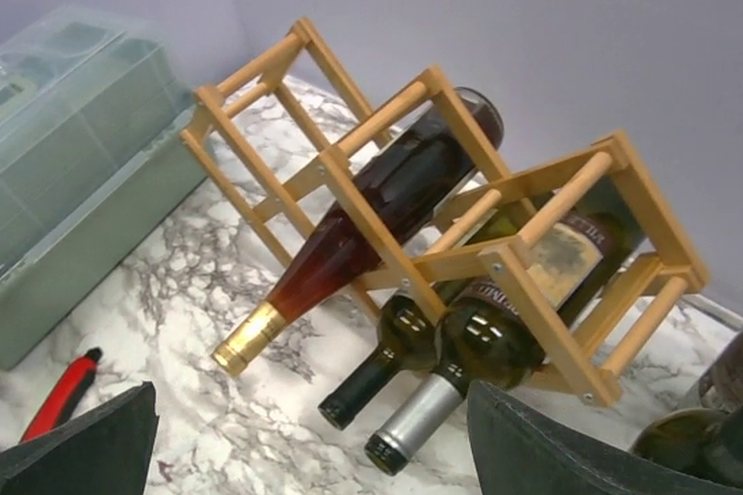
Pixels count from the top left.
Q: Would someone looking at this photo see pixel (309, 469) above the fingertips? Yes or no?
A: no
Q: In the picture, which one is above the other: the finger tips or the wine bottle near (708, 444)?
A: the finger tips
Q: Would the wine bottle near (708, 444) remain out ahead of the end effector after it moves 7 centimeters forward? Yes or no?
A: no
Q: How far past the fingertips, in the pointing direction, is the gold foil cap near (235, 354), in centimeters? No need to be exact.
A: approximately 17 centimeters
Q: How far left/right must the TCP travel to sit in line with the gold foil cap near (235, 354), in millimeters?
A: left 69 millimeters
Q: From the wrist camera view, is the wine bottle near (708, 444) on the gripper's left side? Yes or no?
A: no
